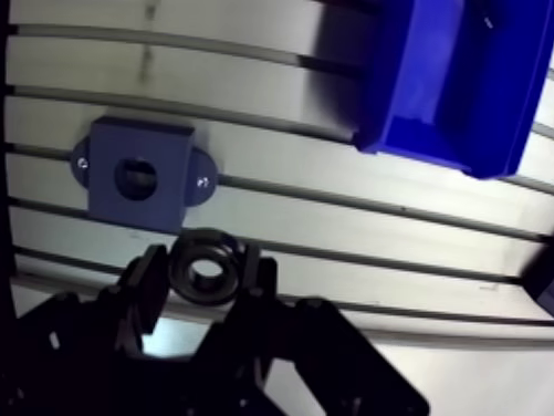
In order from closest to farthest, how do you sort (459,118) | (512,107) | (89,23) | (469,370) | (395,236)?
1. (512,107)
2. (89,23)
3. (459,118)
4. (395,236)
5. (469,370)

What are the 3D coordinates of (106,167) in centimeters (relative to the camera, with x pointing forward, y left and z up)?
(29.0, 12.4, 3.0)

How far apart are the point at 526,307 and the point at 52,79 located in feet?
1.635

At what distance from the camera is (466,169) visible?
0.289 m

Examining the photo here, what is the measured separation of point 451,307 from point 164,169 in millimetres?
293

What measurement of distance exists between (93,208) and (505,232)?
360mm

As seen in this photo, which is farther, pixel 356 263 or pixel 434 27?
pixel 356 263

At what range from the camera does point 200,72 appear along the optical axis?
0.291m

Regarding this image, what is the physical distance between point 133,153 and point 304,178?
0.130m

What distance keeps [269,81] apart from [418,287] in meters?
0.225

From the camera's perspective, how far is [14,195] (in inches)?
12.71

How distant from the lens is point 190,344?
373 millimetres

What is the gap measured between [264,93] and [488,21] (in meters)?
0.178

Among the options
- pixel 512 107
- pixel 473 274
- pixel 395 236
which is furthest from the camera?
pixel 473 274

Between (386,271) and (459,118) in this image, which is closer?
(459,118)

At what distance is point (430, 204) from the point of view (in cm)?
33.7

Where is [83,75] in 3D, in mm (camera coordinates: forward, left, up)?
(287, 147, 101)

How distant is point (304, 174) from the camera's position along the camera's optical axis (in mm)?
324

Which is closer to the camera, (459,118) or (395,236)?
(459,118)

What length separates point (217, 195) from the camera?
0.330m

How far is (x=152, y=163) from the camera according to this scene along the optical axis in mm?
292

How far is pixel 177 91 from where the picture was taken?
296 mm

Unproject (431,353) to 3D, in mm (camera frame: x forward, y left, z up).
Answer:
(393, -157, -147)
